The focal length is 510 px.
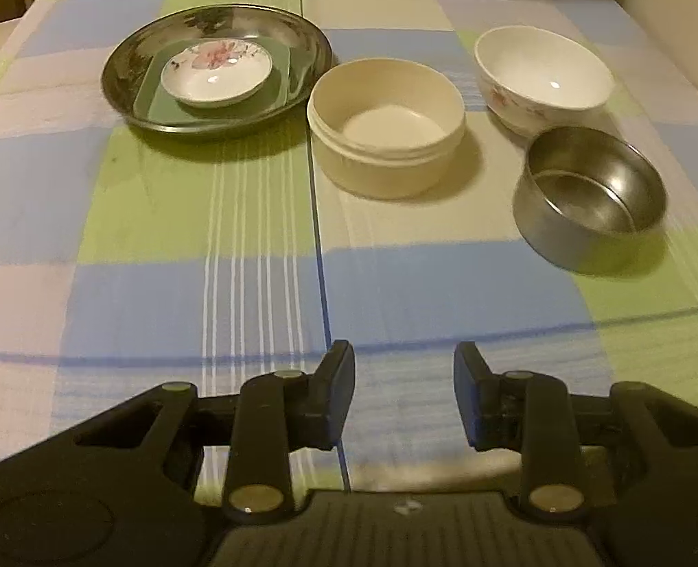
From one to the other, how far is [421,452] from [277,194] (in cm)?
21.1

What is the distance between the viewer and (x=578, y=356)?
0.989ft

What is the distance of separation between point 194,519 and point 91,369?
0.891 feet

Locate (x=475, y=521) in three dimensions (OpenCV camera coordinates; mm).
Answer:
(15, 31, 58)

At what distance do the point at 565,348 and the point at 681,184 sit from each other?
22.7 cm

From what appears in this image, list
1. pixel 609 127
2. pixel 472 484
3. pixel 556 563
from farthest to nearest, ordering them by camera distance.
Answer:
pixel 609 127, pixel 472 484, pixel 556 563

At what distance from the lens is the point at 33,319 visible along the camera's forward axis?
0.304 meters

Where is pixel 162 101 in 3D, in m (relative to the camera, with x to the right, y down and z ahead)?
(-0.175, -0.161, 0.427)

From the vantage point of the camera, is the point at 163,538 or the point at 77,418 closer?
the point at 163,538

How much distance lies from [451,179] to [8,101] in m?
0.459

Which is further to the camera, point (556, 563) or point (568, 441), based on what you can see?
point (568, 441)

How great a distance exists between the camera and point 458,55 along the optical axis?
48.4 centimetres

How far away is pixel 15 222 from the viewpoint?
1.137 ft

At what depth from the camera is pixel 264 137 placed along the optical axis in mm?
407

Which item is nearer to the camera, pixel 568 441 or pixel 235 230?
pixel 568 441

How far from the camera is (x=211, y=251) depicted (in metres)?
0.344

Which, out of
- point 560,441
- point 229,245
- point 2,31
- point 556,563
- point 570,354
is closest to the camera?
point 556,563

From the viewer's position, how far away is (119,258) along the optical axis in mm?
335

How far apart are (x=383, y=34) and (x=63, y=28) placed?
0.402 metres

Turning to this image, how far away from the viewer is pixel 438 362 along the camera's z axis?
302 millimetres

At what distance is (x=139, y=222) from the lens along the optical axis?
1.160ft

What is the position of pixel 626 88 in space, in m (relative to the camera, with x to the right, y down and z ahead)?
(0.302, -0.211, 0.472)

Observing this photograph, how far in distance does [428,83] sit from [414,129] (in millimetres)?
42
